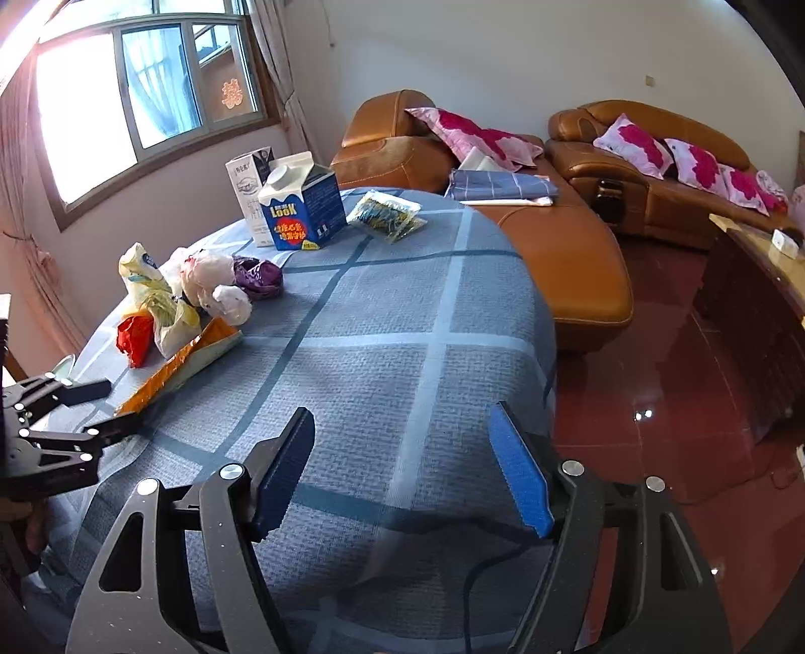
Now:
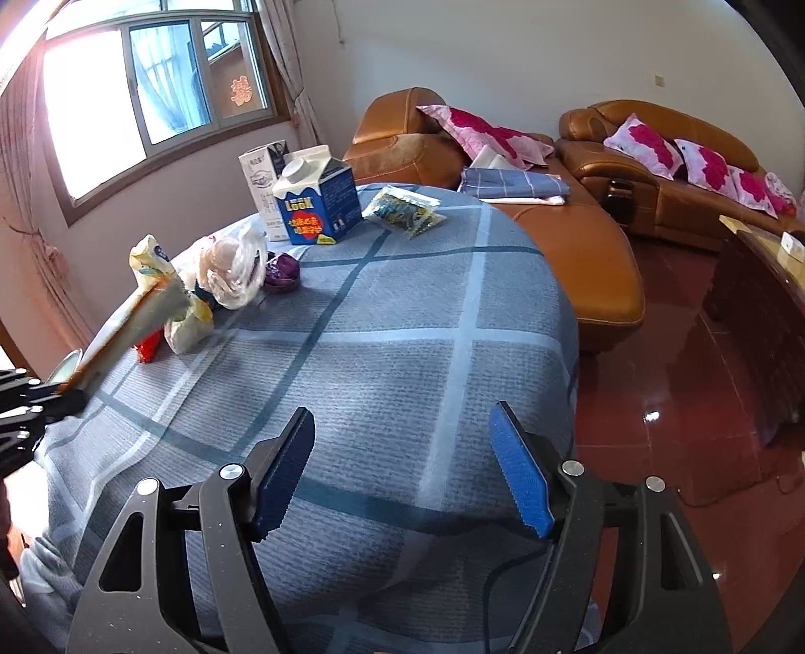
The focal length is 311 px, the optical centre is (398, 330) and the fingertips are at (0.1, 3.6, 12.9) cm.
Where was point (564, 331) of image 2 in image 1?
[539, 334]
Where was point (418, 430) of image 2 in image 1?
[389, 431]
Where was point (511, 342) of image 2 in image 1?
[484, 345]
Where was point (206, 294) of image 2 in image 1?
[192, 300]
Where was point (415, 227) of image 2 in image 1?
[396, 232]
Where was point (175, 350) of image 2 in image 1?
[165, 355]
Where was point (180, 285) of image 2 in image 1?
[168, 291]
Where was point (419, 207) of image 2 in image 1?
[400, 212]
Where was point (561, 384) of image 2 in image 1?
[536, 386]
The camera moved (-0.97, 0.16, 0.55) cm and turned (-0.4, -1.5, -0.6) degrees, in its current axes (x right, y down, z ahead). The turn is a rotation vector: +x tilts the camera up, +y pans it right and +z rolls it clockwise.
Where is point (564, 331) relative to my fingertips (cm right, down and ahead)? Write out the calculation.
In image 1: (539, 334)
Lens distortion: too large to triangulate
Estimated depth: about 17.2 cm
Right of the camera: about 10.2 cm
Down from the camera: about 0.1 cm
From the fingertips = (right, down, depth) - fingertips = (10.2, 0.1, 17.2) - (0.1, 3.6, 12.9) = (10.1, -3.5, 4.3) cm
Between the fingers? no
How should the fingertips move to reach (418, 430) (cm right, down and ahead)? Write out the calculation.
In image 1: (389, 431)
Lens distortion: small
Without the rotation = (389, 431) rotated by (0.4, 1.5, 0.6) degrees = (396, 429)
Shift in x = 396 - 418 = -22 px
Pixels from centre = 396 - 398 = -2 px
Depth = (focal length * move right - pixels from centre * move ahead) / shift = (311 * (-0.97) - (-2) * 0.55) / (-22) = (-301.67 - (-1.1)) / (-22) = -300.57 / (-22) = 13.7 cm
Right of the camera: about 0.9 cm
Down from the camera: about 4.6 cm
From the fingertips = (right, down, depth) - fingertips = (0.9, 4.6, 13.7) - (0.1, 3.6, 12.9) = (0.8, 1.0, 0.8) cm
Between the fingers? maybe
